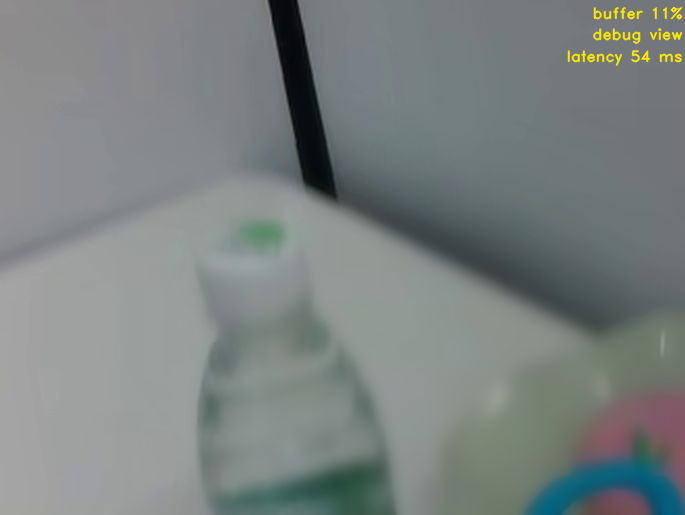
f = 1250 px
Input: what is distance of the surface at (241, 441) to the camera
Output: 38.2 cm
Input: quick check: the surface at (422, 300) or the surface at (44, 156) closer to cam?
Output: the surface at (422, 300)
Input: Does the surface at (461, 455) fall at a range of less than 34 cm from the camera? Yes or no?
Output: no
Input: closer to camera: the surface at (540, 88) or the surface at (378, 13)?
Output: the surface at (540, 88)
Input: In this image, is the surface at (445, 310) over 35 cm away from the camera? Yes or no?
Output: yes
